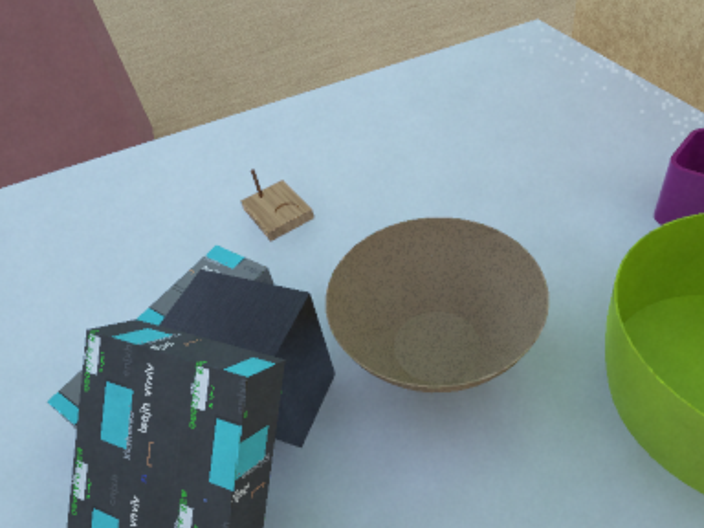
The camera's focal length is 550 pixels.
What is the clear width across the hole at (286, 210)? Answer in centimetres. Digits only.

2.9

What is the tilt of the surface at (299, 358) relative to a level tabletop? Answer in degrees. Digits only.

90

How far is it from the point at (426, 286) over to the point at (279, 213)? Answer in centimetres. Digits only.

21.1

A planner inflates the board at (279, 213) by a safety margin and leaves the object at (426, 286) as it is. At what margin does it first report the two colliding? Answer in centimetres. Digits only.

15.2

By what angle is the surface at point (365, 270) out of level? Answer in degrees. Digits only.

61

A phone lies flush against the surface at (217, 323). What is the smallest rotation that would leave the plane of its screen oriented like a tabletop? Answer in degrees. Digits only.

0

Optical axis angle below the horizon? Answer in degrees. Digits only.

46

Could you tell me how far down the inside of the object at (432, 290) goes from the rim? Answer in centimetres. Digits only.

7.4

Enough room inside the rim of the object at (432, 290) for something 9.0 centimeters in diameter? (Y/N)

Y

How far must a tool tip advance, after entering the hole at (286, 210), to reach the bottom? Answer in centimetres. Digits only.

0.4

